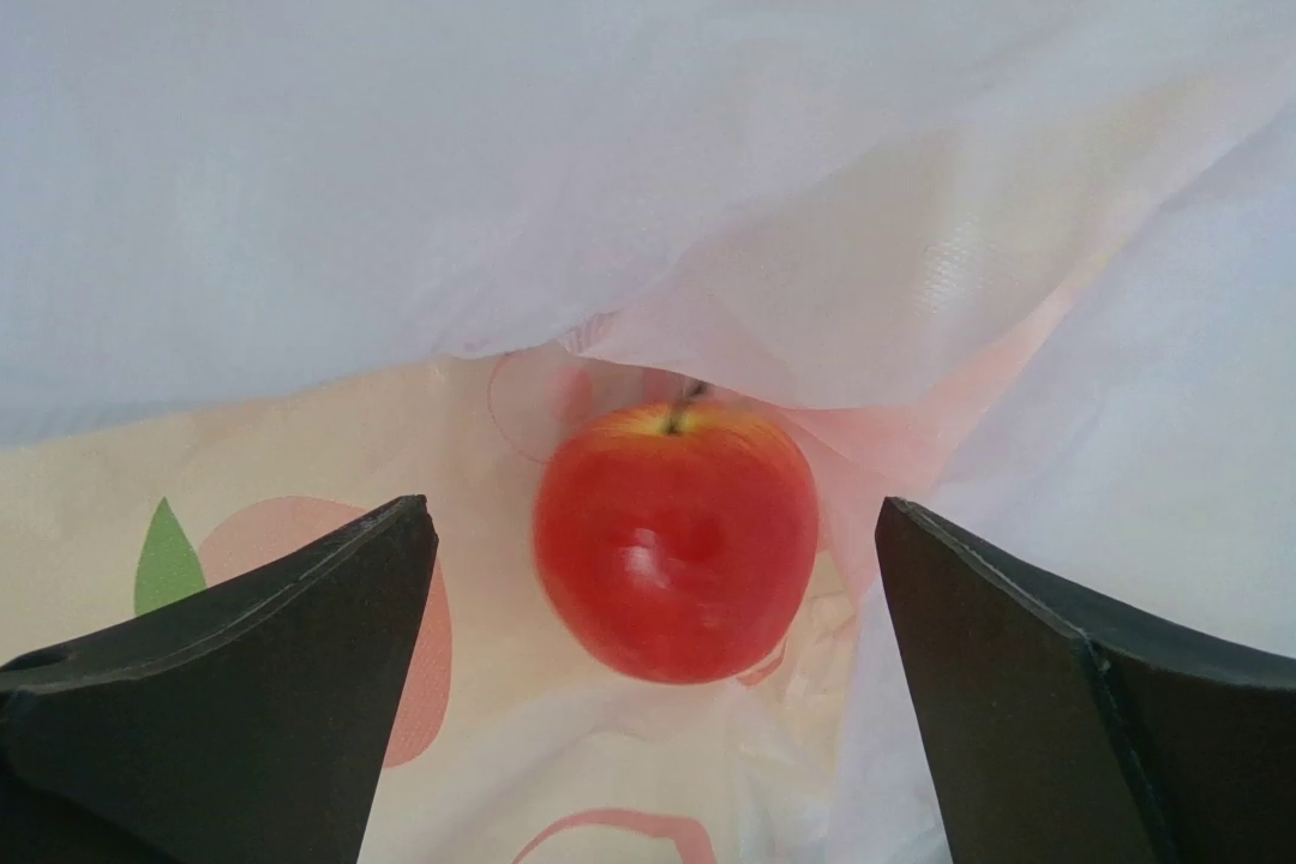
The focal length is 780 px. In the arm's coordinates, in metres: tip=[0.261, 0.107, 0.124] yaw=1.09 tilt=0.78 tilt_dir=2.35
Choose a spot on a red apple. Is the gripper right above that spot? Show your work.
Red apple: pixel (676, 540)
Where the gripper would land: (564, 434)
Gap right in the picture ≈ 0.015 m
Gap up in the picture ≈ -0.015 m
Picture right, in the arm's axes = (cos(yaw), sin(yaw)) = (cos(1.09), sin(1.09)) = (0.462, 0.887)
Picture up, in the arm's axes = (-sin(yaw), cos(yaw)) = (-0.887, 0.462)
Move = gap right * picture right + gap up * picture up = 0.015 * (0.462, 0.887) + (-0.015) * (-0.887, 0.462) = (0.020, 0.006) m
Target = tip + move = (0.261, 0.107) + (0.020, 0.006) = (0.281, 0.113) m
Length of the move = sqrt(0.020^2 + 0.006^2) = 0.021 m
Lined up (within 0.02 m)? 0.021 >= 0.02, so no
